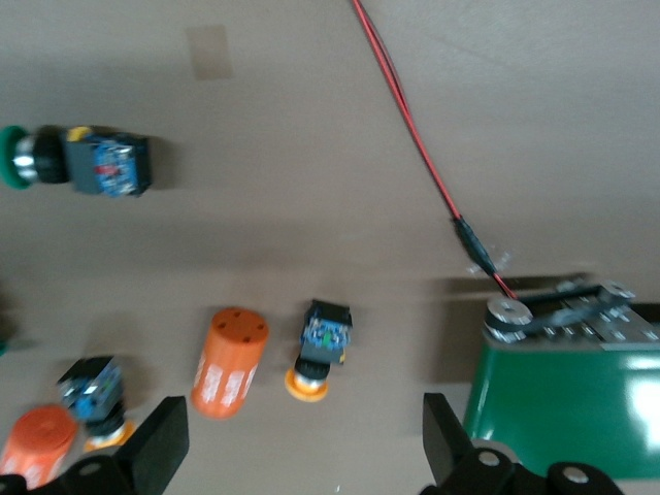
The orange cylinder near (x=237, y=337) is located 14.9 centimeters from the end effector's fingertips.
